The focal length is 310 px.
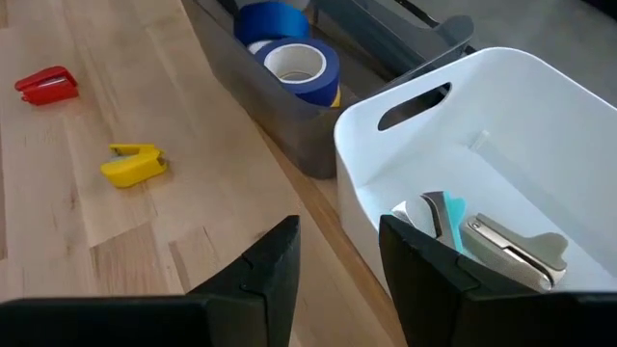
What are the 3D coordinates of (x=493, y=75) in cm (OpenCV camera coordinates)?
(11.1, -6.2, 19.5)

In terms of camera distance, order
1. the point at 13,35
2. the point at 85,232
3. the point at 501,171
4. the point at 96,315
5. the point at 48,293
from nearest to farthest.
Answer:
the point at 96,315, the point at 48,293, the point at 85,232, the point at 501,171, the point at 13,35

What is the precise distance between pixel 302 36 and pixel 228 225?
0.156m

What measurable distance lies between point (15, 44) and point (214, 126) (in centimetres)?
24.0

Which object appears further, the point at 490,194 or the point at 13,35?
the point at 13,35

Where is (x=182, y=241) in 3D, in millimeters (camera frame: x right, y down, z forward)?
(-86, 44, 202)

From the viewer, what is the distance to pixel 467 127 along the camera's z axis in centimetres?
22.9

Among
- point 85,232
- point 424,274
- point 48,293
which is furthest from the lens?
point 85,232

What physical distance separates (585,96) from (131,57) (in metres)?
0.360

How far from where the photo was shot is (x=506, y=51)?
183mm

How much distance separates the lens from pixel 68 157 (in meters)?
0.236

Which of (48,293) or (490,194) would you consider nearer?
(48,293)

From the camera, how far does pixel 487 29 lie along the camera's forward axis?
6.278ft

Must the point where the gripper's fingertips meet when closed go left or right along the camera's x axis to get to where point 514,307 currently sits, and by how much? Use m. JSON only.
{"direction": "right", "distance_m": 0.018}

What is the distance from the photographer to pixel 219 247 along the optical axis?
20.0cm

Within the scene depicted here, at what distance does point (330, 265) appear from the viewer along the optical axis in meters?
0.196

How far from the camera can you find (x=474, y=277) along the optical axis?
0.063 m

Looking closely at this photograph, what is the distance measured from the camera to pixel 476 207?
0.217 meters

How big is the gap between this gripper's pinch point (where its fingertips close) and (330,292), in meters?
0.094

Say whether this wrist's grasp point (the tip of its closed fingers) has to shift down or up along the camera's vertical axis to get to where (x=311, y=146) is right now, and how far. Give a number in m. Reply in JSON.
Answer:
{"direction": "up", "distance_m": 0.036}

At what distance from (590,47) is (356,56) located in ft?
7.487

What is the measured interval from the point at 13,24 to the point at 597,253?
0.551 meters

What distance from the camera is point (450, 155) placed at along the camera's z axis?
0.239 meters

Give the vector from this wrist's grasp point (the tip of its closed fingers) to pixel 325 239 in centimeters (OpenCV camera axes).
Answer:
(-0.5, 2.5, 9.6)

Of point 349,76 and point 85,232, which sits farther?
point 349,76

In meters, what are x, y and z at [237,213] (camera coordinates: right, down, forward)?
(-0.054, 0.027, 0.214)

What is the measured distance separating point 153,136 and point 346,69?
0.180 metres
